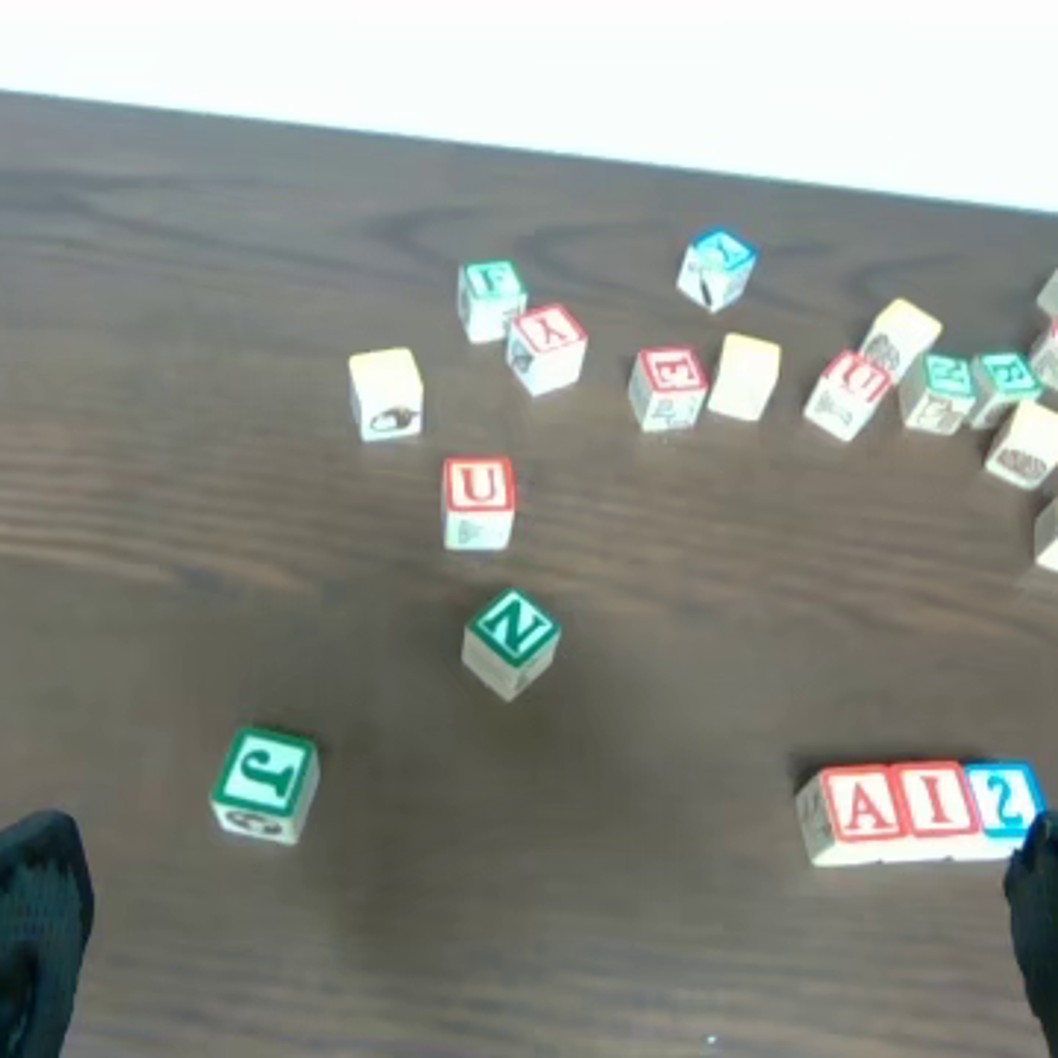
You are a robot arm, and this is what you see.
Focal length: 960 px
How wide does the block at (263, 792) measure?
approximately 1.4 inches
which one closer to camera, the blue-faced cube at (721, 260) or the block at (263, 792)?
the block
